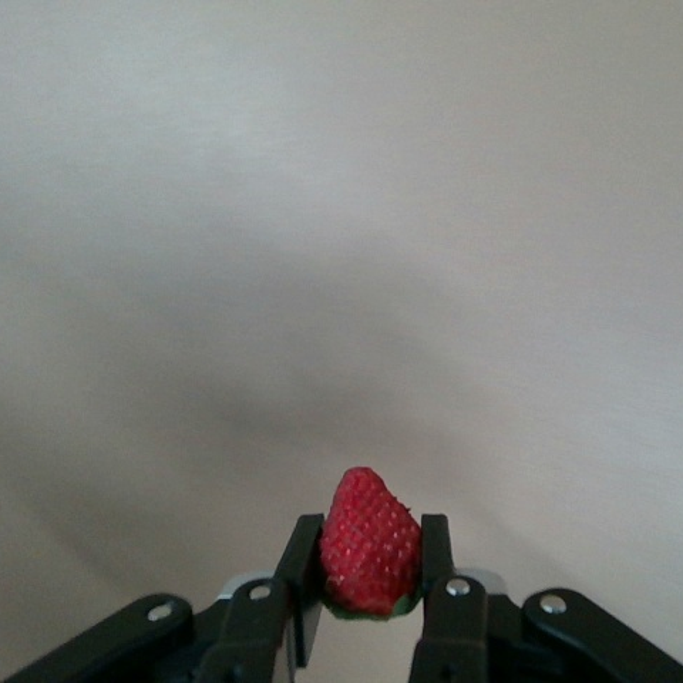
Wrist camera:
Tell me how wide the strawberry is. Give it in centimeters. About 2.6 centimeters.
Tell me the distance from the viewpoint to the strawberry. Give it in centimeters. About 13.2 centimeters.
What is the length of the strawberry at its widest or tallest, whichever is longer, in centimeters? About 3.8 centimeters.
